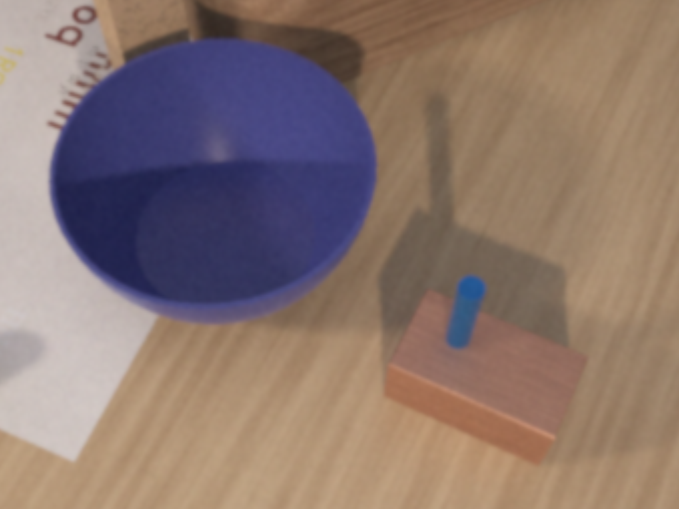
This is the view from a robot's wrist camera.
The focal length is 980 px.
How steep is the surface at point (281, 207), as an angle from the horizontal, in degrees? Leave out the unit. 0
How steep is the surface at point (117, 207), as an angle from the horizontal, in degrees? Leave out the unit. 58
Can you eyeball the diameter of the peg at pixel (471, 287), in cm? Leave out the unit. 0.9
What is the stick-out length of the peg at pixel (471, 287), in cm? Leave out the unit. 3.6
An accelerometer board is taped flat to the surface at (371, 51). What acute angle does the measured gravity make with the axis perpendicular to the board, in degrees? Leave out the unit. 90
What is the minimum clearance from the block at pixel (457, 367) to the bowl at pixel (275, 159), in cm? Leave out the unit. 3.1
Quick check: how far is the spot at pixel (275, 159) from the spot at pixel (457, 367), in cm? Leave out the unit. 11.9
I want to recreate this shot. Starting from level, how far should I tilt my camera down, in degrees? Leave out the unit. 59
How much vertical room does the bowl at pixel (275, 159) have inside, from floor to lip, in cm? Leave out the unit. 4.6
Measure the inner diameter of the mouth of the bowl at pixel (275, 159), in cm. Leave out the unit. 10.9
